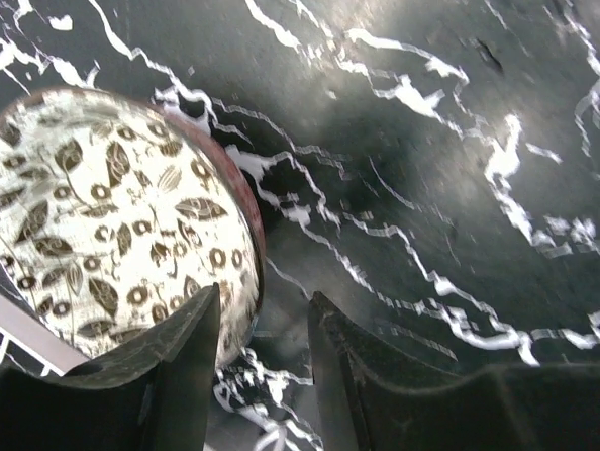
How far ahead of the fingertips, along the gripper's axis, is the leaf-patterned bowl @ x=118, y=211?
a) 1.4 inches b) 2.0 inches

b

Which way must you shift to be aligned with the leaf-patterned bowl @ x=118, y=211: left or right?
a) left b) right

a

